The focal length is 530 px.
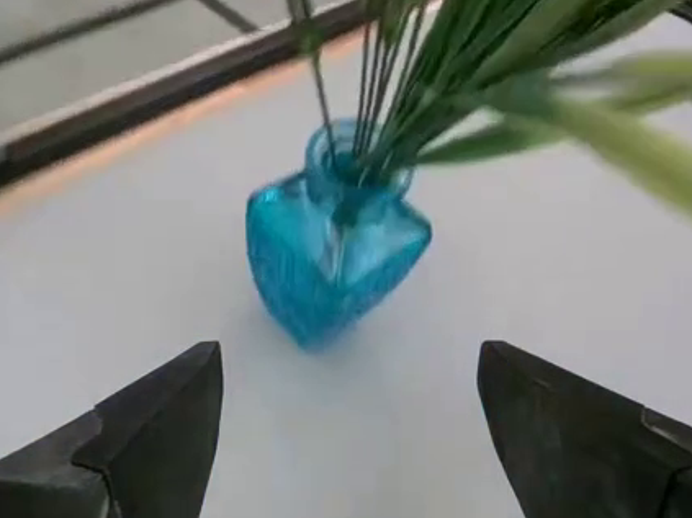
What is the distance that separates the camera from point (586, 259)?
1.311ft

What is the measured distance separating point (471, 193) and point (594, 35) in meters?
0.277

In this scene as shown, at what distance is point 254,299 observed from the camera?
323 mm

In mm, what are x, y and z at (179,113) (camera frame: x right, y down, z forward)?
(-130, -113, 405)

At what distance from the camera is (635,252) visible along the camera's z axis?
0.413 m

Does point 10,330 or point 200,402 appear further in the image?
point 10,330

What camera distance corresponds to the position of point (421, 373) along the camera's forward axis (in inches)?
12.50

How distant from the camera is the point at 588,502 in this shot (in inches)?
2.93

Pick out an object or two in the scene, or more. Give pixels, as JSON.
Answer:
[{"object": "blue glass vase", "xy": [331, 257]}]

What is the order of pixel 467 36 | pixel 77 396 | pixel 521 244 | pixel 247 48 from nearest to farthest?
pixel 467 36
pixel 77 396
pixel 521 244
pixel 247 48

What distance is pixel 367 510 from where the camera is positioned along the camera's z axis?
265 mm

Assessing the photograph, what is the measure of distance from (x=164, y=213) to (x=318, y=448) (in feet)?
0.602

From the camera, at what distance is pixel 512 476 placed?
0.094 meters

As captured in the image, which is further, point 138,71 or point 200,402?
point 138,71

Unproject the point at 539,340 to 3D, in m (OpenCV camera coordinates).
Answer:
(0.123, 0.053, 0.349)

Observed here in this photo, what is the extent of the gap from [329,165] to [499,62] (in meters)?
0.090

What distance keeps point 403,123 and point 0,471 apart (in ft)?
0.526

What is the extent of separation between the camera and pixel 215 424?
0.314 feet
